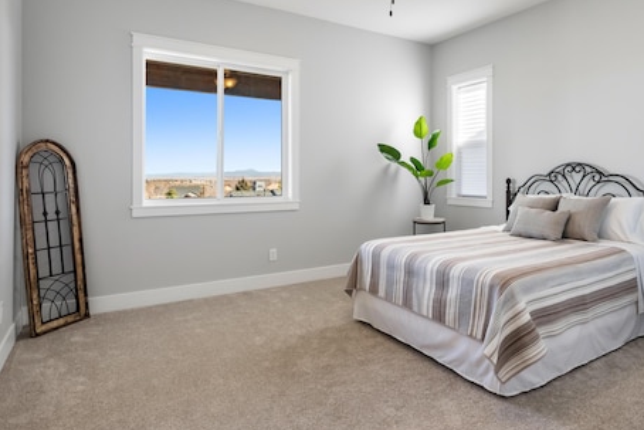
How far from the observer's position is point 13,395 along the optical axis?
2552 mm

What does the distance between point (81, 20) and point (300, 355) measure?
3275 mm

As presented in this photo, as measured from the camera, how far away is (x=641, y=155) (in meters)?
3.38

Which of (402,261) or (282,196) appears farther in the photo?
(282,196)

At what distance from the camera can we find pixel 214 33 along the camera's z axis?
168 inches

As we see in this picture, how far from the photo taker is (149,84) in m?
4.20

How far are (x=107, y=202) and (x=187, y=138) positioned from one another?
0.96 meters

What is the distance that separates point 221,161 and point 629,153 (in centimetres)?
381

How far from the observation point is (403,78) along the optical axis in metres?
5.39

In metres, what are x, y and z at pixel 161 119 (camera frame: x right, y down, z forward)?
(-1.54, -0.93, 4.29)

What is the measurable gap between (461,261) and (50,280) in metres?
3.25

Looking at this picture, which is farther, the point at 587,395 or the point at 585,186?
the point at 585,186

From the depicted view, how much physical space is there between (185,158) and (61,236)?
4.07ft

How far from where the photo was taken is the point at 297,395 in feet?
7.98

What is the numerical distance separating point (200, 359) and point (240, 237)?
175 cm

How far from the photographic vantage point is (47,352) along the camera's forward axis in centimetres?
313

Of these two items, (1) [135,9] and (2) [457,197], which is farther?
(2) [457,197]

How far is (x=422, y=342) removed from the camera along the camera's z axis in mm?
2876

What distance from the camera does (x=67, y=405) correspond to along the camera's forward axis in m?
2.43

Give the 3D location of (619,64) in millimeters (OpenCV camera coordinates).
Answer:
(2599, -1313, 3482)

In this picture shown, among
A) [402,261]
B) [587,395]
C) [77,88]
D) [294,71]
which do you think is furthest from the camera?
[294,71]

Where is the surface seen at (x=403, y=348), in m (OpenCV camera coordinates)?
(0.57, 0.91, 3.00)

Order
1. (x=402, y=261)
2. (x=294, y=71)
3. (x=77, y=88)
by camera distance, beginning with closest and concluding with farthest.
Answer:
(x=402, y=261) → (x=77, y=88) → (x=294, y=71)
